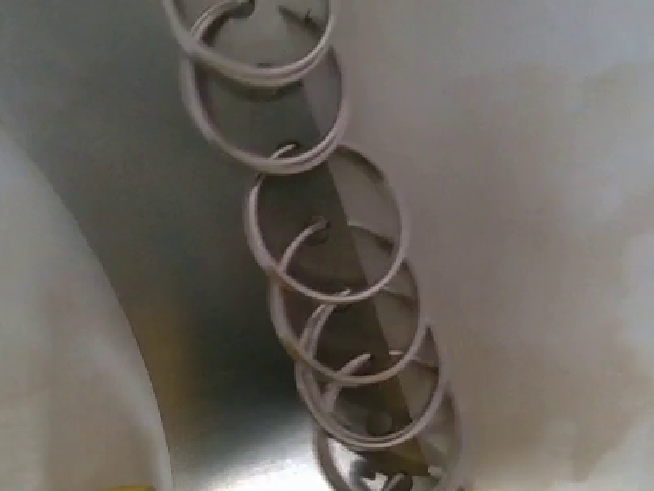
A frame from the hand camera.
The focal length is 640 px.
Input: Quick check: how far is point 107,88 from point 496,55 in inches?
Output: 2 inches
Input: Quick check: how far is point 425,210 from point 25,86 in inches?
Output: 2 inches
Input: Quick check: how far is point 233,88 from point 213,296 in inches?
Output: 1 inch
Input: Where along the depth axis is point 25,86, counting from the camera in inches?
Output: 3 inches
